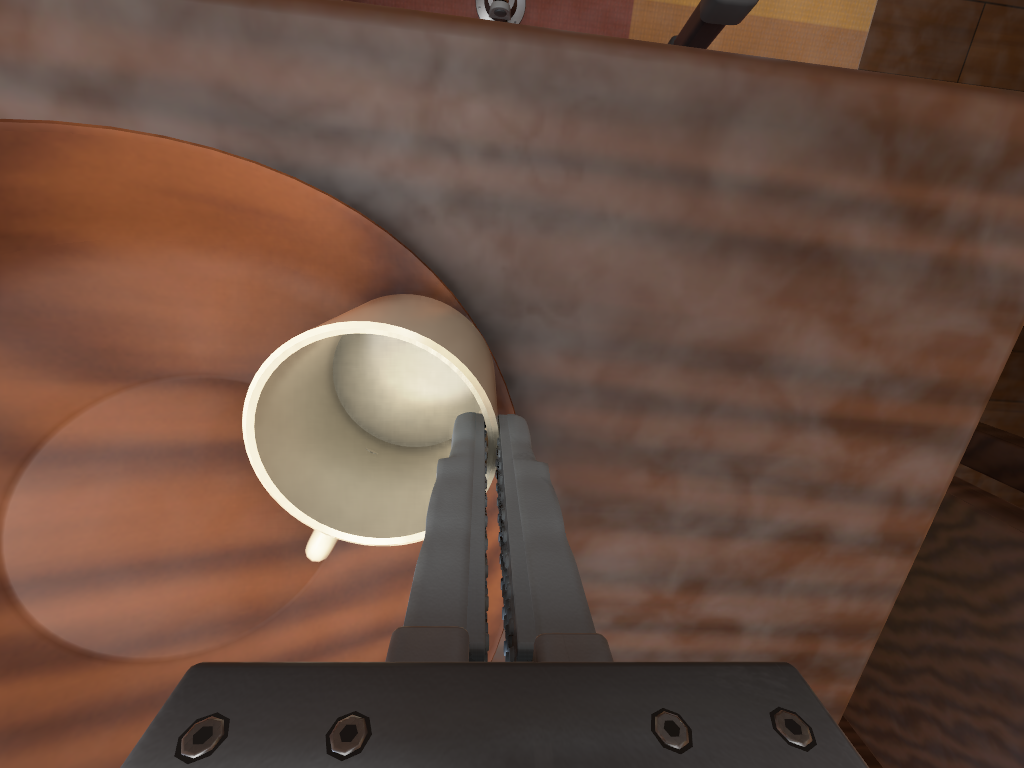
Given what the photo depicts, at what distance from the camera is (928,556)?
22.51 inches

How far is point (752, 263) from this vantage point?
0.762 feet

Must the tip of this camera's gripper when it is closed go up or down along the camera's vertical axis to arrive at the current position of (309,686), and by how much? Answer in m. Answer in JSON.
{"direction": "down", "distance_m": 0.017}

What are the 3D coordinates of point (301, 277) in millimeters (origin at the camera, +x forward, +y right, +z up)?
(206, -103, 52)

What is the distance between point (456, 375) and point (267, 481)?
95 millimetres

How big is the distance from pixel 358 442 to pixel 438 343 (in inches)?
3.98

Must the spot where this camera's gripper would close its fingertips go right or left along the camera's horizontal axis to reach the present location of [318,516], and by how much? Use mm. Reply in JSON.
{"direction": "left", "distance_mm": 66}

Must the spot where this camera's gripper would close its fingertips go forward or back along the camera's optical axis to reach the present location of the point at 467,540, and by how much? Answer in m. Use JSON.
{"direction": "back", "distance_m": 0.074}

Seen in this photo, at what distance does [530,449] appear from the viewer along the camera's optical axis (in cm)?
13.9

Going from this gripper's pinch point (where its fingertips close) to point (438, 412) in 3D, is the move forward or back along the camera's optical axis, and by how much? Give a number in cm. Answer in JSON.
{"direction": "forward", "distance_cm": 5.5}

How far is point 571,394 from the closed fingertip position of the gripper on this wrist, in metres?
0.095

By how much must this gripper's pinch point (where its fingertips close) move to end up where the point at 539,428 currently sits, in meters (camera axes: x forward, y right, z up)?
(0.089, 0.025, -0.008)

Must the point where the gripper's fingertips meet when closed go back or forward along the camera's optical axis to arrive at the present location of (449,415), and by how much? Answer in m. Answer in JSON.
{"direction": "forward", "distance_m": 0.056}

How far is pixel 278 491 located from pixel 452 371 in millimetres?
93

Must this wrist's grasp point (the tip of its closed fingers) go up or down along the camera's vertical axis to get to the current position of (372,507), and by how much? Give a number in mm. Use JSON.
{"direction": "down", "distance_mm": 33}

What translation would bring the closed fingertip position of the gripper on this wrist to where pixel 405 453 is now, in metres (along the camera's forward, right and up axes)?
(0.055, -0.048, -0.017)

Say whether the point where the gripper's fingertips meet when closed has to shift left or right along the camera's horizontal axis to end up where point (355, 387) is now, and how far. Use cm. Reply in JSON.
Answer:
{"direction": "left", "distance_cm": 7.2}

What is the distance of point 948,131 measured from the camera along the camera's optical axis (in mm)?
217

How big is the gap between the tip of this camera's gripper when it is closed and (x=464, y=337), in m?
0.040

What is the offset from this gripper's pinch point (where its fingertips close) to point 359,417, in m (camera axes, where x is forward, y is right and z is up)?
(0.055, -0.072, 0.002)
